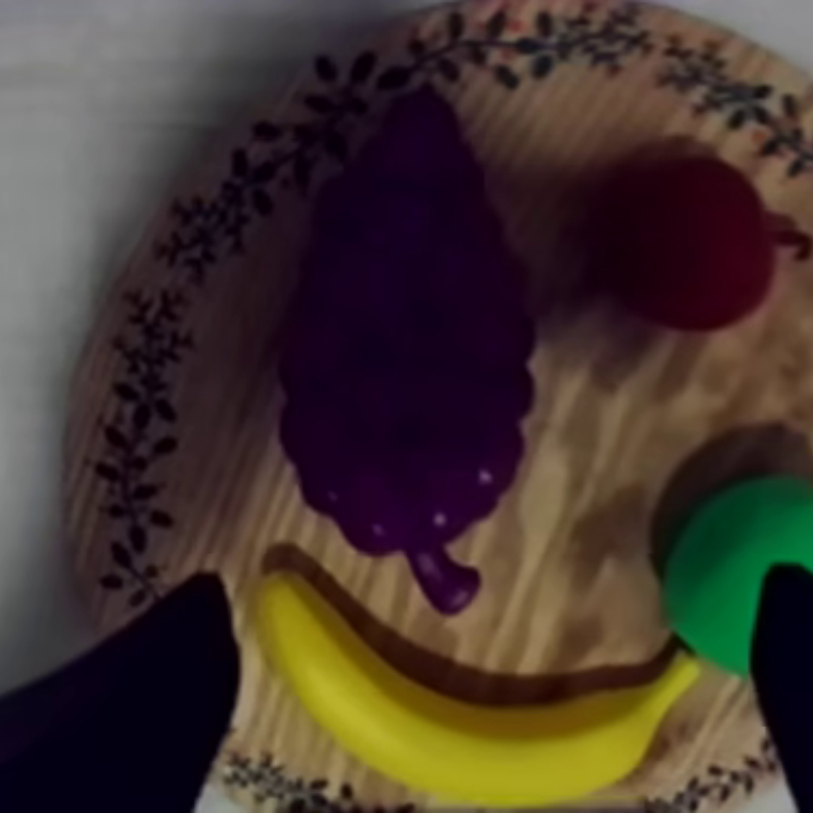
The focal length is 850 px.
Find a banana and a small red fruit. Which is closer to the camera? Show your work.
Banana: pixel (472, 718), depth ≈ 24.8 cm
Small red fruit: pixel (688, 241), depth ≈ 20.4 cm
Compare the depths: 20.4 < 24.8
Answer: small red fruit
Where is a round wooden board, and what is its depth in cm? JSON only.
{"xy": [580, 433], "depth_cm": 25.3}
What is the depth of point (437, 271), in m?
0.187
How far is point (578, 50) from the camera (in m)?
0.214
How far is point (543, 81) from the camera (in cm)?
21.6
